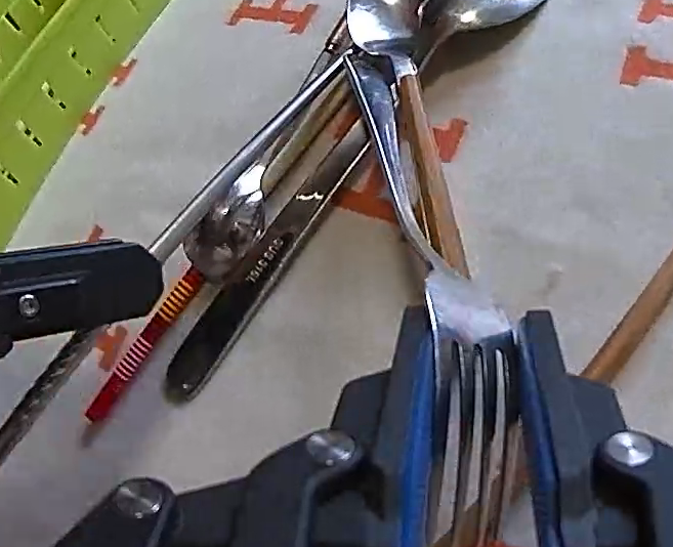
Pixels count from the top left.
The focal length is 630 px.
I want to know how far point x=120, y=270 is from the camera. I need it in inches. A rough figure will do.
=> 6
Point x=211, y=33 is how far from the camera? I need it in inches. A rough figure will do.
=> 10
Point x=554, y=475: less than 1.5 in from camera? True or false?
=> false
